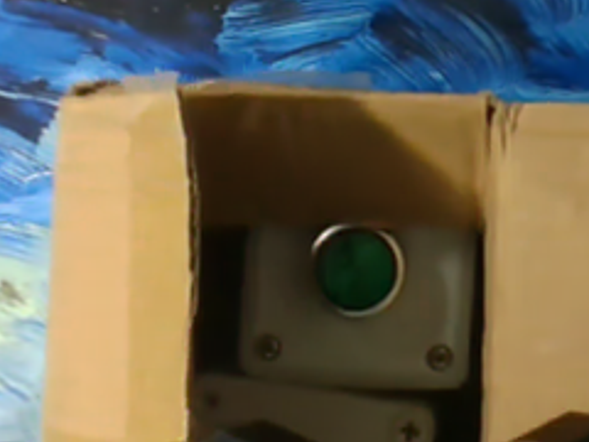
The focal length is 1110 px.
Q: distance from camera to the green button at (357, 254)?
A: 33.1 centimetres.
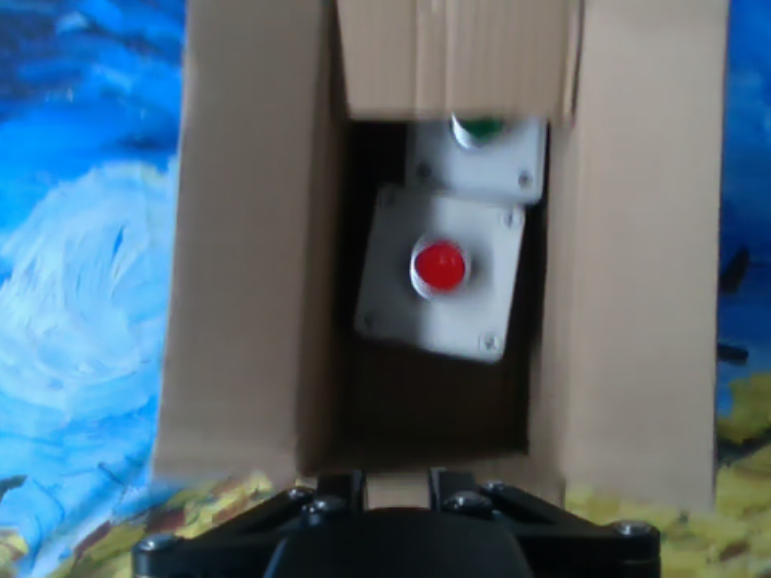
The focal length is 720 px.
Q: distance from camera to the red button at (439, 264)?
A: 33.4 centimetres.
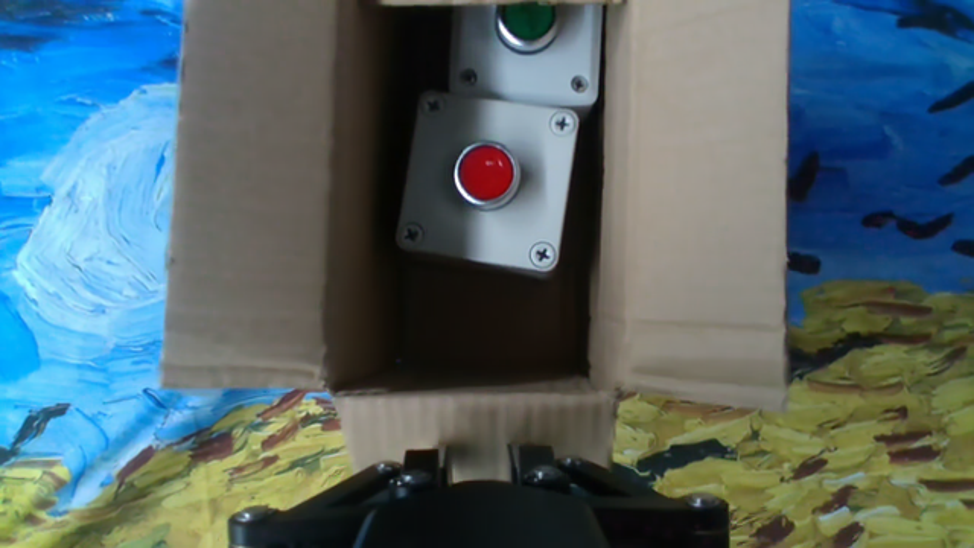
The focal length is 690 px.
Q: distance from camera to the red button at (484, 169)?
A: 29.4 centimetres.
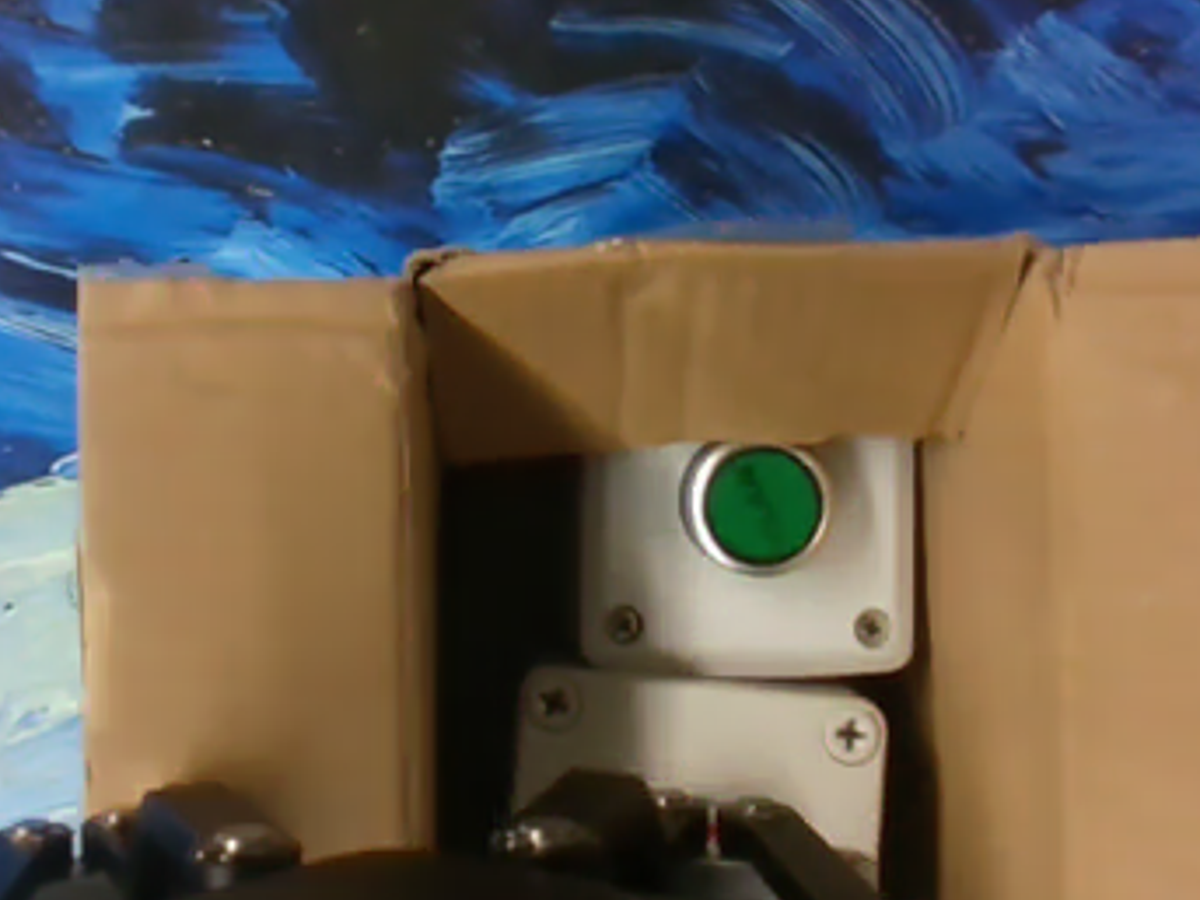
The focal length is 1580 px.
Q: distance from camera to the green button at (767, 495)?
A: 32.6 centimetres.
